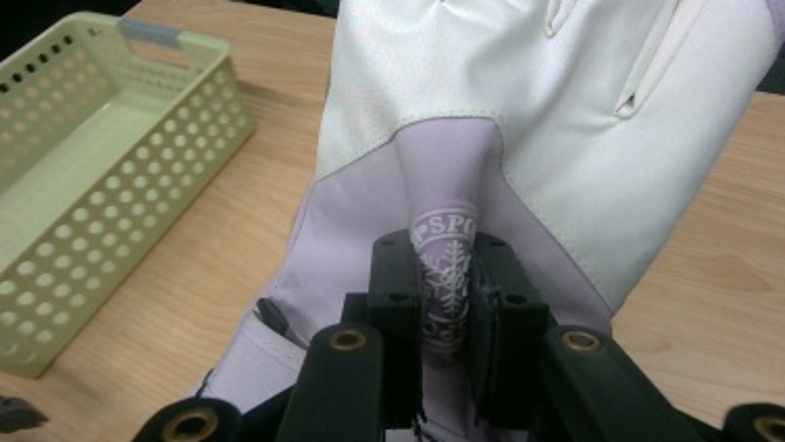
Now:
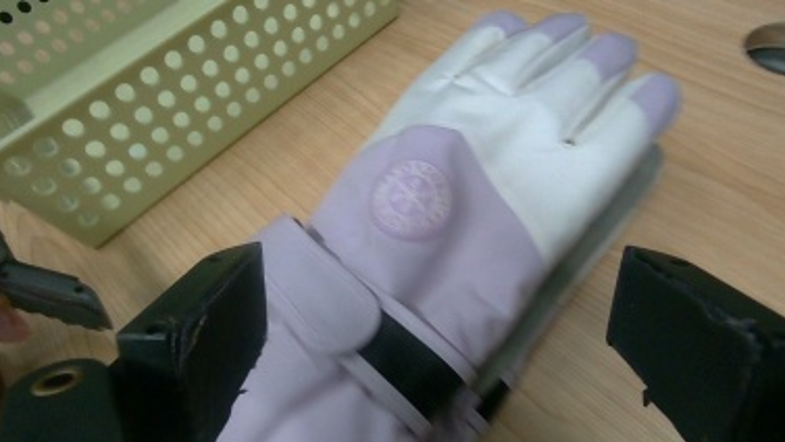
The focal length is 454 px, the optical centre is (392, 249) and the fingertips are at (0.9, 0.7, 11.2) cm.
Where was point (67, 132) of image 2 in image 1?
[1, 292]
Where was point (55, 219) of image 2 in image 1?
out of view
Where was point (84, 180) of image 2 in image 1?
[20, 325]
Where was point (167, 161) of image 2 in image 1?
[88, 291]
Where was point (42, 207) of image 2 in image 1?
out of view
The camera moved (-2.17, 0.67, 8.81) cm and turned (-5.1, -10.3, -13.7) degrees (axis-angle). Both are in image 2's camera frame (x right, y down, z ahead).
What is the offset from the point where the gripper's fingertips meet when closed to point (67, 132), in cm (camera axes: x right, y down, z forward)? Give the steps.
Match in image 1: (1, 292)
Lens distortion: small
Corrected for the turn = (1, 292) rotated by (5.1, 10.3, 13.7) degrees = (129, 175)
Shift in x = 129 - 67 = 62 px
Pixels from centre = 129 - 392 = -263 px
Depth = (focal length · move right - pixels from centre · move ahead) / shift = (454 · (-2.17) - (-263) · 8.81) / 62 = (-985.18 - (-2317.03)) / 62 = 1331.85 / 62 = 21.5 cm
Right of the camera = (x - centre x) · depth / focal length = (67 - 392) · 21.5 / 454 = -15.4 cm
Down from the camera = (y - centre y) · depth / focal length = (132 - 249) · 21.5 / 454 = -5.5 cm
Offset = (right, down, depth) - fingertips = (-15.4, -5.5, 21.5) - (0.9, 0.7, 11.2) = (-16.3, -6.2, 10.3) cm
Would the fingertips close on that exact spot? no
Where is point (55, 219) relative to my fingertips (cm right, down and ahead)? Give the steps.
Match in image 1: out of view, so can't triangulate
Estimated depth ≈ 23.7 cm
Right of the camera ≈ -17.8 cm
Down from the camera ≈ -1.6 cm
Offset = (right, down, depth) - fingertips = (-17.8, -1.6, 23.7) - (0.9, 0.7, 11.2) = (-18.7, -2.3, 12.5) cm
Would the fingertips close on that exact spot? no
